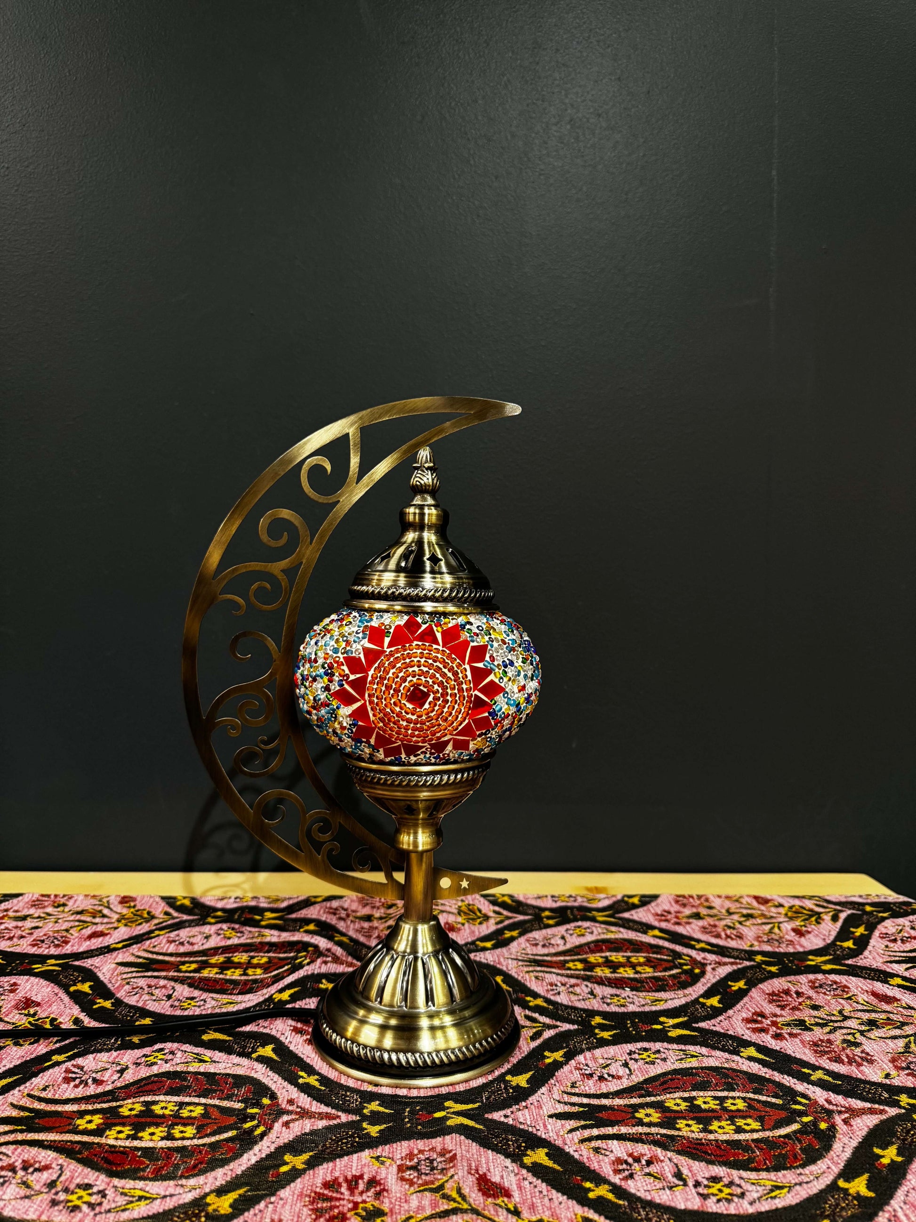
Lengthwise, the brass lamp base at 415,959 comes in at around 16.0 centimeters.
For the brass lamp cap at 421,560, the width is 8.2 centimeters.
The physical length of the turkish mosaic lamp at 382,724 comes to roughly 33.7 centimeters.
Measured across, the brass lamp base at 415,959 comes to 8.2 centimeters.
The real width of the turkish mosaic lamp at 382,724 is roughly 17.0 centimeters.
